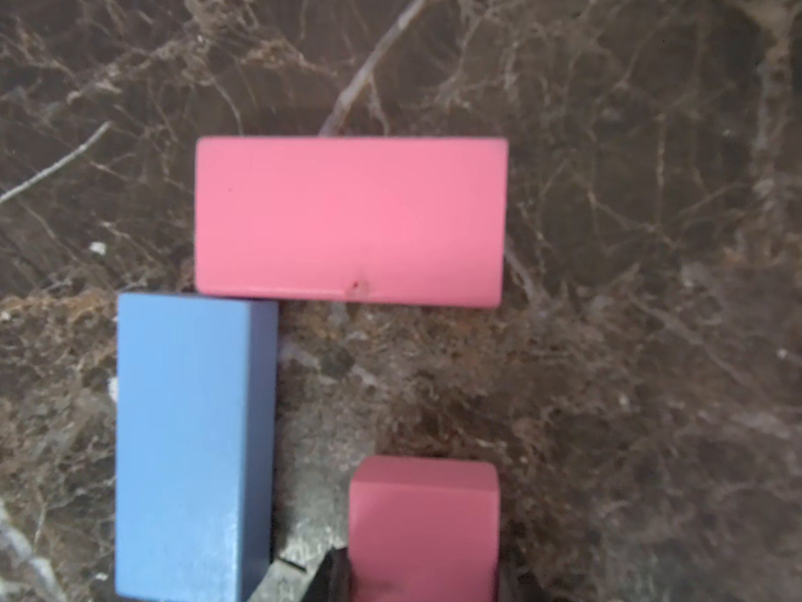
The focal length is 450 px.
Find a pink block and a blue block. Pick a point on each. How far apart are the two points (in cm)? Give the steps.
Pink block: pixel (351, 222), depth ≈ 8.5 cm
Blue block: pixel (188, 451), depth ≈ 9.2 cm
Difference across the image ≈ 5.4 cm
Depth difference = 9.2 - 8.5 = 0.7 cm
Straight-line distance = √(difference across the image² + depth difference²) = √(5.4² + 0.7²) = 5.4 cm
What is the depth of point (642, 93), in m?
0.092
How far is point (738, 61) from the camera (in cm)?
9.0
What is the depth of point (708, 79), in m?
0.091
